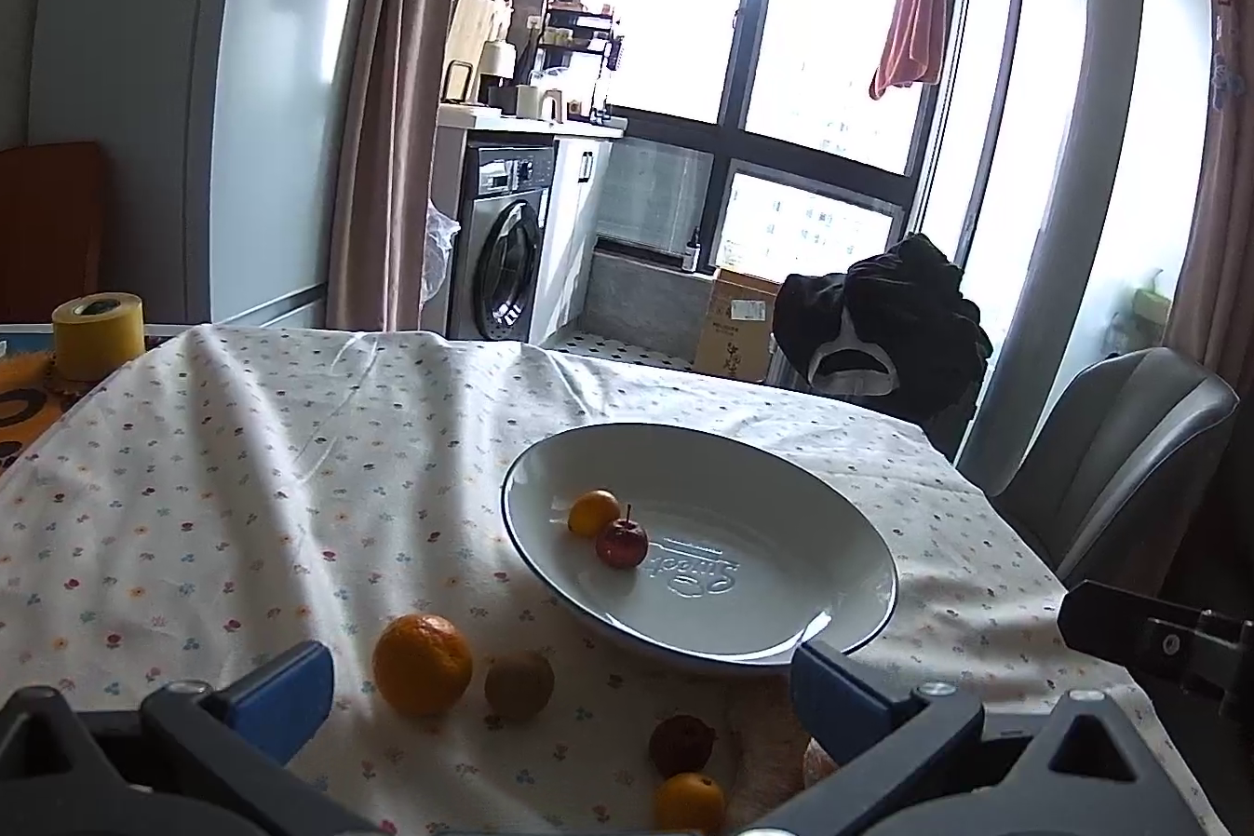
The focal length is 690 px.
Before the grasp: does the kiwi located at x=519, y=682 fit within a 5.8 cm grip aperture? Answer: yes
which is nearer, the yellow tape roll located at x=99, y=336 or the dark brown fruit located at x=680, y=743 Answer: the dark brown fruit
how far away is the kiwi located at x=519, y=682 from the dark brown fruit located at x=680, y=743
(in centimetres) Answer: 6.5 cm
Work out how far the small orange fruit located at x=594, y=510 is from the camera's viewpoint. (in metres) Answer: 0.359 m
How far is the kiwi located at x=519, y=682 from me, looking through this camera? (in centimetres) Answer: 25.6 cm
